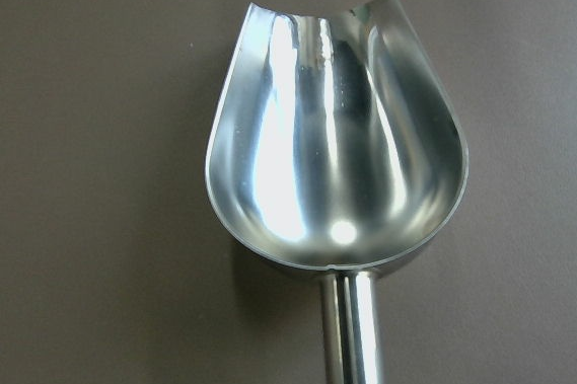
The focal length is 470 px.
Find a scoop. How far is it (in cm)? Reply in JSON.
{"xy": [337, 161], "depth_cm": 19.3}
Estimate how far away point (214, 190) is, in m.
0.170
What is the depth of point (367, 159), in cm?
19.2
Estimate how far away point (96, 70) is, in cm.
23.6
